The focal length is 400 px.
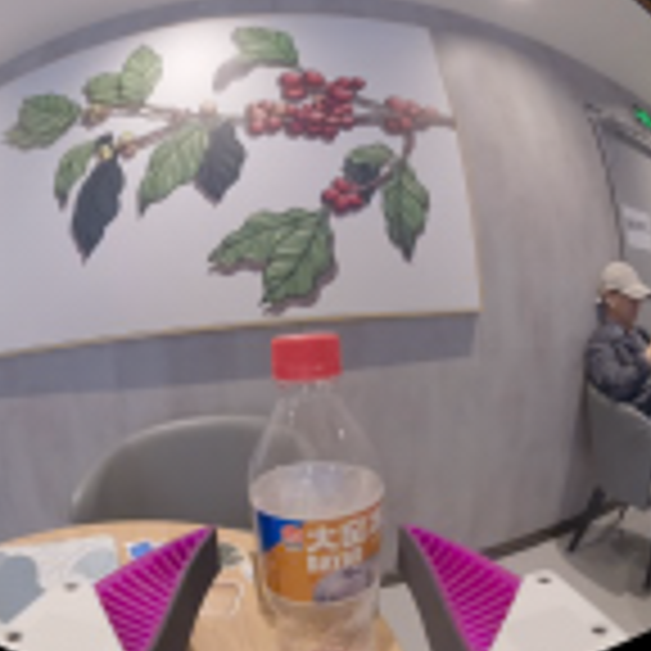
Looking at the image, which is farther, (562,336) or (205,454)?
(562,336)

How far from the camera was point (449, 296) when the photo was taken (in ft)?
4.172

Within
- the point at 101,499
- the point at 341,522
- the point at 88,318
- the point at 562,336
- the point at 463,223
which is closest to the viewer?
the point at 341,522

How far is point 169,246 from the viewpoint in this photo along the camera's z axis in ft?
3.711

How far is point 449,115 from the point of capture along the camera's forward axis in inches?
50.69

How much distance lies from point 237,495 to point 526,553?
4.217 feet

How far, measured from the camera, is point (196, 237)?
114.4 centimetres

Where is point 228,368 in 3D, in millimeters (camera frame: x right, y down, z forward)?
(-301, 129, 1200)

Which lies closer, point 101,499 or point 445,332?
point 101,499

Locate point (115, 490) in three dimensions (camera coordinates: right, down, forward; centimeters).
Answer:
(-54.8, 41.3, 85.8)

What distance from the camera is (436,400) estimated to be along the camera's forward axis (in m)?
1.300

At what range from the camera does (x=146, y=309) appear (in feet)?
3.684

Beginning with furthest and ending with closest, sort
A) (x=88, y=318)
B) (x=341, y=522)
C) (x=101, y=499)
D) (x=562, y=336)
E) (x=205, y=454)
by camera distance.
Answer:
(x=562, y=336) > (x=88, y=318) > (x=205, y=454) > (x=101, y=499) > (x=341, y=522)

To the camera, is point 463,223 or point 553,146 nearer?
point 463,223

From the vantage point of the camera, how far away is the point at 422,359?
4.233 feet

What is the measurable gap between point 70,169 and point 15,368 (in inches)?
28.60

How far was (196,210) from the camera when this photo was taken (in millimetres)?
1144

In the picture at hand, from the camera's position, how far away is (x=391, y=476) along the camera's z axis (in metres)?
1.278

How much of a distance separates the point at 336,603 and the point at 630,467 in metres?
1.386

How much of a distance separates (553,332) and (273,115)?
4.250 feet

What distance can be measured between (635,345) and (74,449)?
2114mm

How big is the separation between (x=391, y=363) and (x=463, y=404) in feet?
1.029

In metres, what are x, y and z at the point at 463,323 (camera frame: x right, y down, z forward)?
(0.476, -0.018, 1.315)
